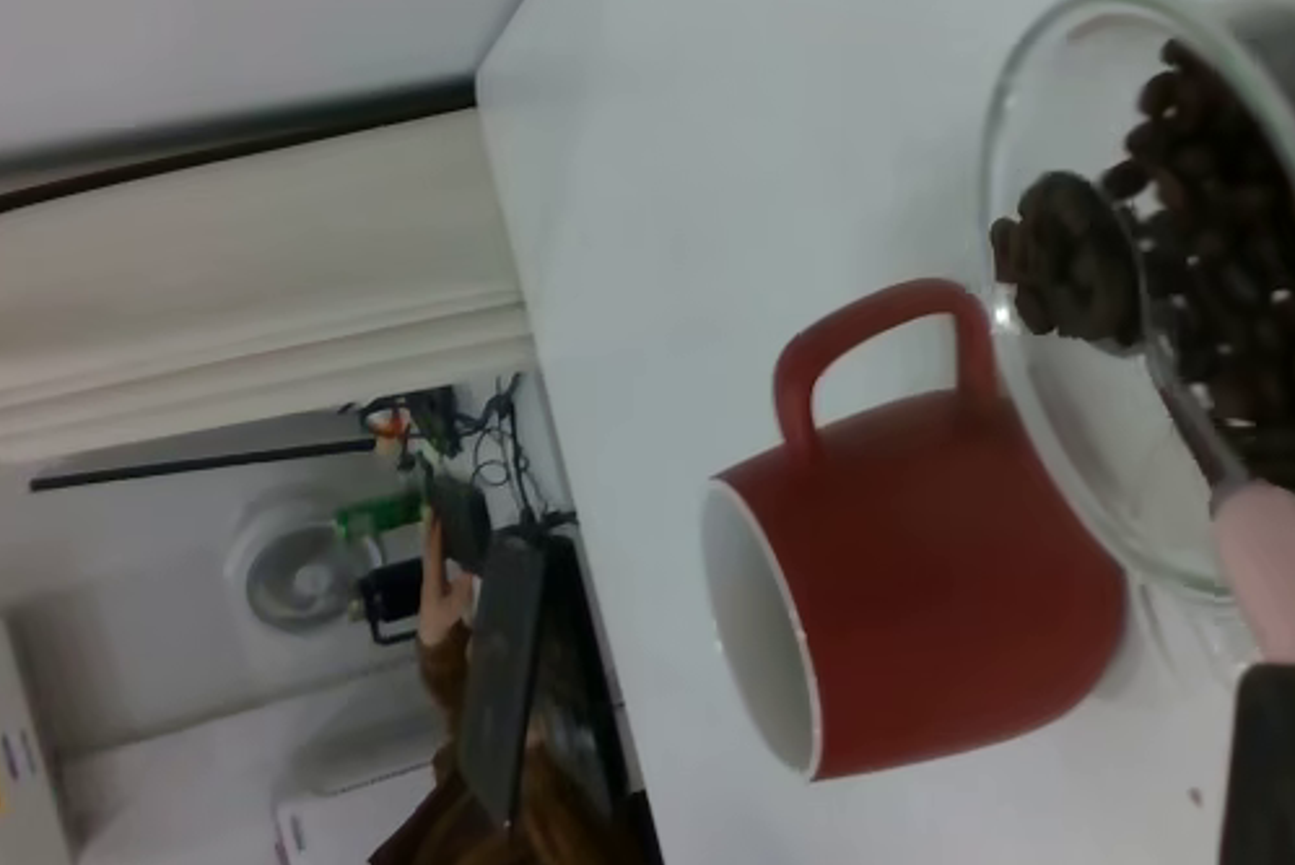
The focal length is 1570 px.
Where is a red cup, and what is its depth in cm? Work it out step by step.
Location: (917, 606)
Opposite edges: (781, 353), (986, 741)
Span in pixels = sqrt((986 - 781)^2 + (741 - 353)^2) = 439 px
Real span ≈ 10.7 cm
Distance from the camera = focal length * real span / span in pixels = 1570 * 10.7 / 439 = 38.3 cm
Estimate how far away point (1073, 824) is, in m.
0.45
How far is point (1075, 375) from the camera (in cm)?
25.5
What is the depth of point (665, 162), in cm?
65.9
